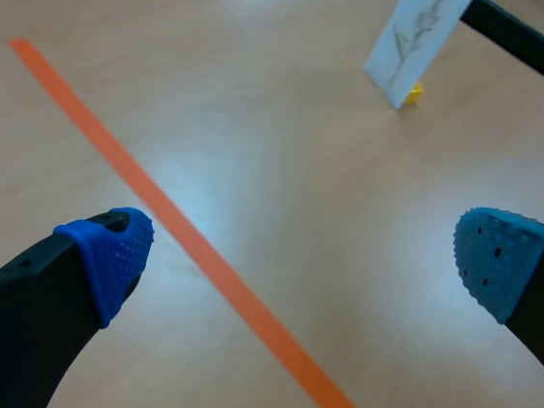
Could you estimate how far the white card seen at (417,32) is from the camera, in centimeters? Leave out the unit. 39.9
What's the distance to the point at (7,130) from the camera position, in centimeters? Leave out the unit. 32.5
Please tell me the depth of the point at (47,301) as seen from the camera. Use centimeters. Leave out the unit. 7.4
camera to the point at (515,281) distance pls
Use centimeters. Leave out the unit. 8.1
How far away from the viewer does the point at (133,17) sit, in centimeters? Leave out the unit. 43.2
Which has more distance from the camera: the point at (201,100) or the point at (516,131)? point at (516,131)
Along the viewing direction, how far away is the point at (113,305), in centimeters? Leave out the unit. 9.4
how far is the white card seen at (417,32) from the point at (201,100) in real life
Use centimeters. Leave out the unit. 23.7
